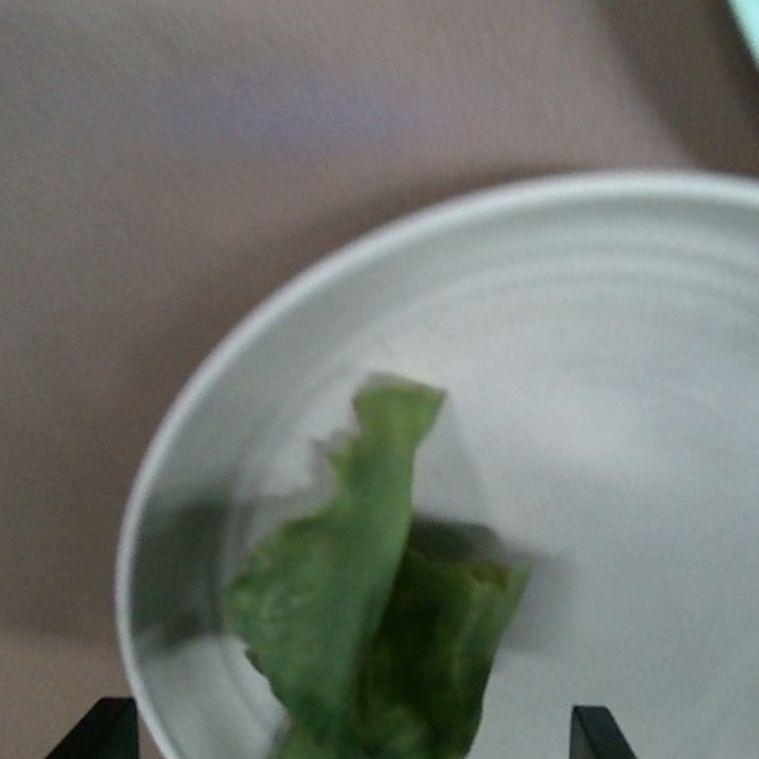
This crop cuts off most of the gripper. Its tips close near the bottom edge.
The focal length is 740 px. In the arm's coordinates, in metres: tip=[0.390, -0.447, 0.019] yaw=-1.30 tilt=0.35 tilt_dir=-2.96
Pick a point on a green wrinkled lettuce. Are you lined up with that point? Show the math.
Green wrinkled lettuce: pixel (371, 635)
Where the gripper would land: (355, 739)
Offset right in the picture ≈ 0.005 m
Offset up in the picture ≈ 0.028 m
Picture right, in the arm's axes = (cos(yaw), sin(yaw)) = (cos(-1.30), sin(-1.30)) = (0.267, -0.964)
Picture up, in the arm's axes = (-sin(yaw), cos(yaw)) = (0.964, 0.267)
Move = offset right × picture right + offset up × picture up = 0.005 × (0.267, -0.964) + 0.028 × (0.964, 0.267) = (0.028, 0.003) m
Target = tip + move = (0.390, -0.447) + (0.028, 0.003) = (0.418, -0.444) m
Distance to move = √(0.028² + 0.003²) = 0.028 m
Lined up (within 0.02 m)? 0.028 ≥ 0.02, so no
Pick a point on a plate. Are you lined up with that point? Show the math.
Plate: pixel (722, 411)
Where the gripper would land: (355, 739)
Offset right in the picture ≈ 0.077 m
Offset up in the picture ≈ 0.070 m
Picture right, in the arm's axes = (cos(yaw), sin(yaw)) = (cos(-1.30), sin(-1.30)) = (0.267, -0.964)
Picture up, in the arm's axes = (-sin(yaw), cos(yaw)) = (0.964, 0.267)
Move = offset right × picture right + offset up × picture up = 0.077 × (0.267, -0.964) + 0.070 × (0.964, 0.267) = (0.088, -0.056) m
Target = tip + move = (0.390, -0.447) + (0.088, -0.056) = (0.478, -0.503) m
Distance to move = √(0.088² + (-0.056)²) = 0.104 m
Lined up (within 0.02 m)? 0.104 ≥ 0.02, so no
